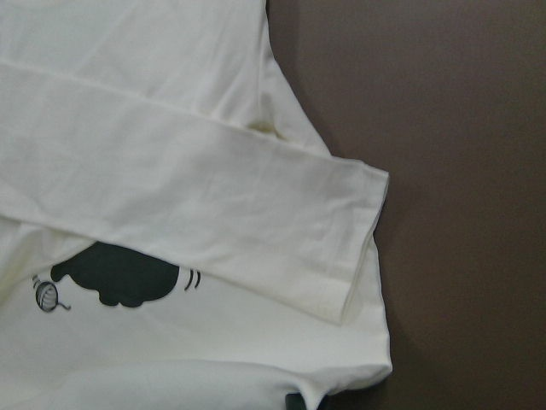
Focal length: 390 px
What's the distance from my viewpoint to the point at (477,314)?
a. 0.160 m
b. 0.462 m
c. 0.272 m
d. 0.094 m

c

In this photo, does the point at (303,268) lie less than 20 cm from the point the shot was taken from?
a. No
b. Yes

a

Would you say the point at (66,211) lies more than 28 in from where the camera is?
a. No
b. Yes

a

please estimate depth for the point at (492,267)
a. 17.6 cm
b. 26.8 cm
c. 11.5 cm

b

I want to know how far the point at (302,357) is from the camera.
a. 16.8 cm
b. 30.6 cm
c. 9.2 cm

b

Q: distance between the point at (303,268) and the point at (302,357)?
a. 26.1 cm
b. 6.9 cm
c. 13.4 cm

b

